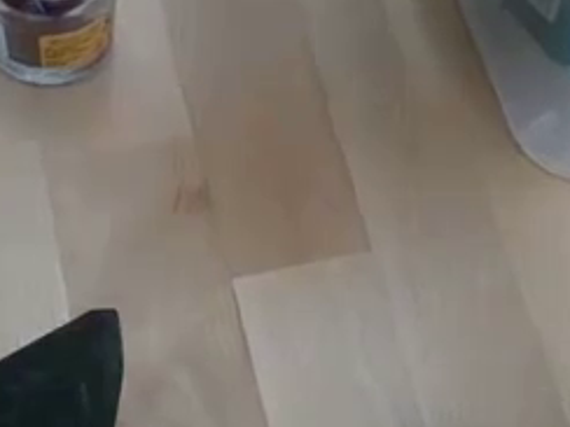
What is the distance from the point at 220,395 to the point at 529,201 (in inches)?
5.04

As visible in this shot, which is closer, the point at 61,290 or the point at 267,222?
the point at 61,290

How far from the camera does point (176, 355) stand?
0.712 ft

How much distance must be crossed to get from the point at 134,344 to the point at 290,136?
0.282ft

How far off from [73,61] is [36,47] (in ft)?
0.05

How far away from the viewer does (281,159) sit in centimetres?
24.8

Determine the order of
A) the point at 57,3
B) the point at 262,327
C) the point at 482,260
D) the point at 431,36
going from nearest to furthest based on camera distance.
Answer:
the point at 57,3 → the point at 262,327 → the point at 482,260 → the point at 431,36

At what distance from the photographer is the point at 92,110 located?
0.24 metres

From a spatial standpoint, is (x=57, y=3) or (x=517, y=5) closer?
(x=57, y=3)

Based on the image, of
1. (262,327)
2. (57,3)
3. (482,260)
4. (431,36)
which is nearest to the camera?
(57,3)

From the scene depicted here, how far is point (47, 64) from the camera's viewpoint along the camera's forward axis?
8.89 inches

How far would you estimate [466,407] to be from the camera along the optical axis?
23.2cm

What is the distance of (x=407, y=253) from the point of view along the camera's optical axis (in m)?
0.25

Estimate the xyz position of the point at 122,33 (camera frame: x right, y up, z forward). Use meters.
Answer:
(-0.054, 0.060, 0.252)

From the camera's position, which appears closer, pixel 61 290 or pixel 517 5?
pixel 61 290

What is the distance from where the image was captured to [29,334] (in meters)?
0.21

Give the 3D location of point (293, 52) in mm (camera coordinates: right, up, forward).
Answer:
(3, 56, 265)

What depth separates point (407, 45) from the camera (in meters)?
0.28

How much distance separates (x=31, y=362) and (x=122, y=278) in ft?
0.45

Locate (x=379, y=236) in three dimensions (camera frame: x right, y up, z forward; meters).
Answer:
(0.031, -0.008, 0.247)

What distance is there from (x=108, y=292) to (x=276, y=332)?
0.167 feet

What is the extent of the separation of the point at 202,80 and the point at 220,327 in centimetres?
8.4

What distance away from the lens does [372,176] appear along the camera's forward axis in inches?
10.01
